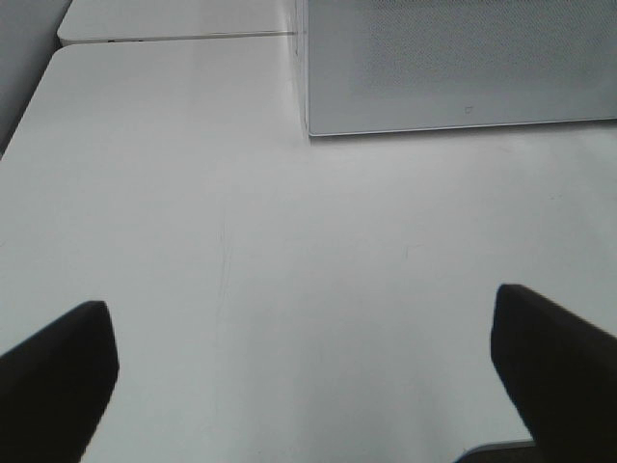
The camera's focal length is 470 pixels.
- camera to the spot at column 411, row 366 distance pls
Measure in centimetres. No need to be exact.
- About 36 cm.
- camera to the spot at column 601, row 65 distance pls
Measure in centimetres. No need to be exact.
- About 47 cm.
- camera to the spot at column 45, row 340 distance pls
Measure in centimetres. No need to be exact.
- About 10 cm.
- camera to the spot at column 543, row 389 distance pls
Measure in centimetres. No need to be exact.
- About 10 cm.
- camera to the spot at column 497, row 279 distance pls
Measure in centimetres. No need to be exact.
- About 40 cm.
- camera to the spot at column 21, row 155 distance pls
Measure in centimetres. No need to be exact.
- About 53 cm.
